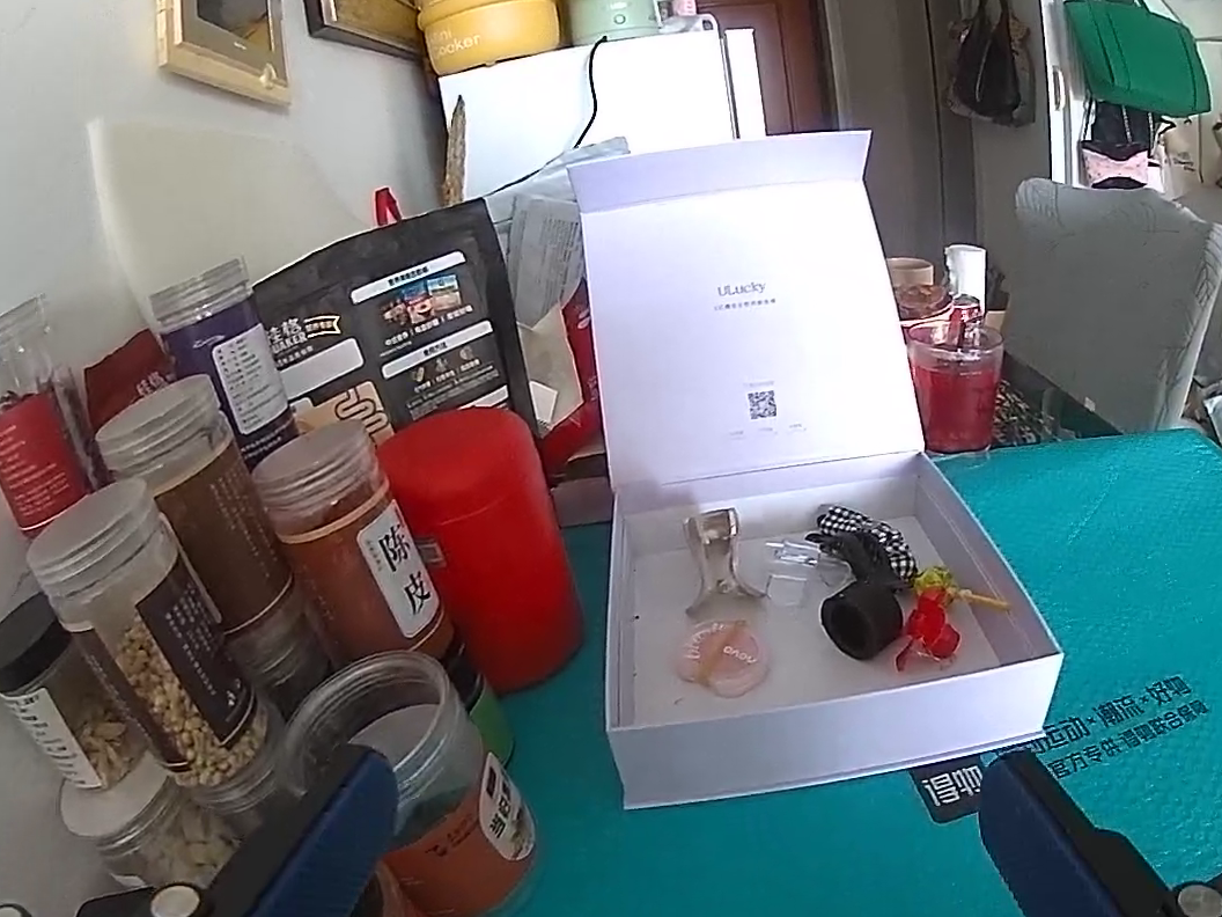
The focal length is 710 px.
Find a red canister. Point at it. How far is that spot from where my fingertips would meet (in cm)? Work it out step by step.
Where the fingertips would meet: pixel (678, 729), depth: about 13.1 cm
Red canister: pixel (468, 485), depth: about 34.7 cm
Forward = object depth - fingertip depth = 34.7 - 13.1 = 21.6 cm
Right of the fingertips: about -10.7 cm
Down from the fingertips: about -6.4 cm
Distance = sqrt(forward^2 + right^2 + down^2) = sqrt(21.6^2 + (-10.7)^2 + (-6.4)^2) = 24.9 cm
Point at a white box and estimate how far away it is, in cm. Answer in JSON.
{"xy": [738, 276], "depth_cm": 49.0}
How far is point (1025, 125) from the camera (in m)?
1.75
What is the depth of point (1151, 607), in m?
0.39
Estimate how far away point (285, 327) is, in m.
0.38
